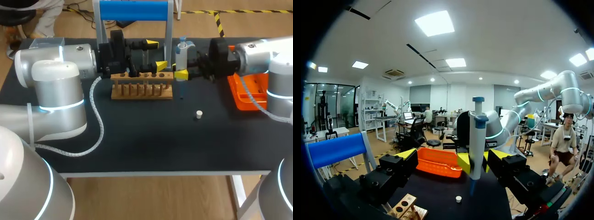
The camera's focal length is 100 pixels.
point (396, 75) minus the pipette at (477, 138) depth:
3.66 m
Euclidean the pipette at (477, 138)–point (433, 87):
5.64 m
depth at point (433, 87):
5.42 m
point (459, 90) camera range:
5.09 m
point (506, 75) distance to camera:
3.28 m
camera depth of point (430, 40):
1.68 m
point (498, 187) or point (375, 151) nearer camera:
Point (498, 187)
